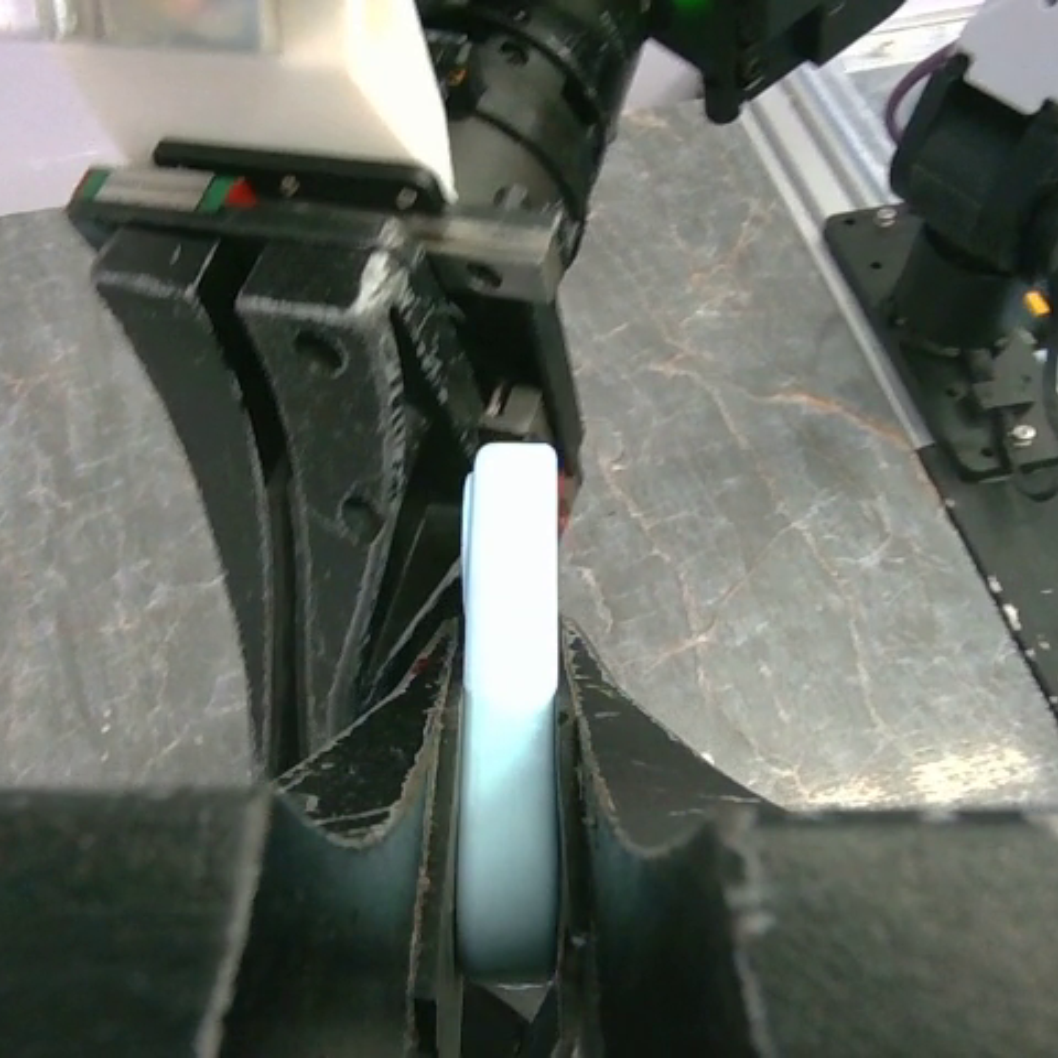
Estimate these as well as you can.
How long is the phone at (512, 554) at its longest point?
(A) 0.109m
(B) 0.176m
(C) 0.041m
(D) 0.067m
D
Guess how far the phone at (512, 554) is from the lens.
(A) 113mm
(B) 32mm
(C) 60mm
A
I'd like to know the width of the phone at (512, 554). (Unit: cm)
1.1cm
